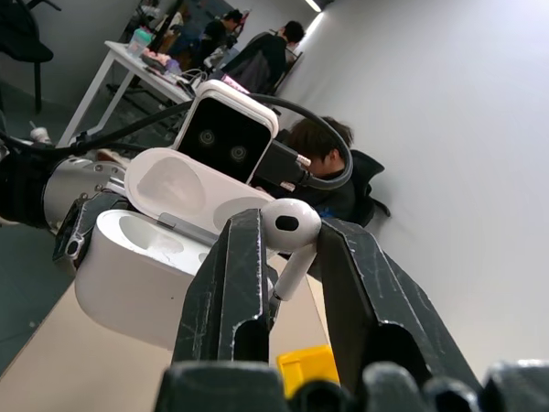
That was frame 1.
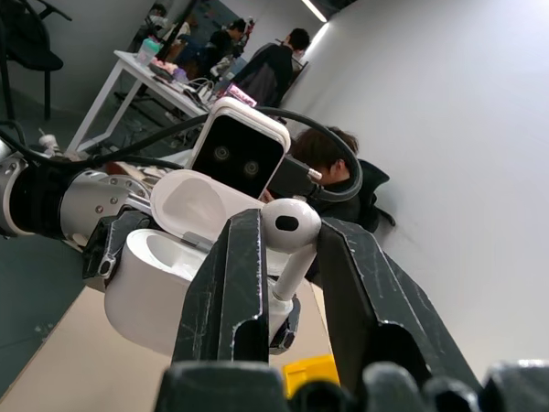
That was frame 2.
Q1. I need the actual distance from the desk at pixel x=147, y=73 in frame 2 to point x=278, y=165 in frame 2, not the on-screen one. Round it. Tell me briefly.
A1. Best guess: 1.70 metres.

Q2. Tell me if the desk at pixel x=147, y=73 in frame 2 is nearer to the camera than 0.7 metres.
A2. no

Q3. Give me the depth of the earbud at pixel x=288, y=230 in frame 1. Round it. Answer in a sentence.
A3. It's roughly 0.10 metres from the lens.

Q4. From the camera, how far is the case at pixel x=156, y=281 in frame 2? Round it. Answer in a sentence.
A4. It's about 0.11 metres away.

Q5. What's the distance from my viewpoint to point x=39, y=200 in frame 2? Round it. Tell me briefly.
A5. Approximately 0.26 metres.

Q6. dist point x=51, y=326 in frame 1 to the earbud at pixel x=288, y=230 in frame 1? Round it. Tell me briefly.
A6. Straight line: 0.29 metres.

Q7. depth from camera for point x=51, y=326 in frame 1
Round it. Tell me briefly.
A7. About 0.30 metres.

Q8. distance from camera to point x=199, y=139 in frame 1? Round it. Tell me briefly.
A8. 0.18 metres.

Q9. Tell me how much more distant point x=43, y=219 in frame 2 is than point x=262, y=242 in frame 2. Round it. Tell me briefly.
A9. Estimated 0.18 metres.

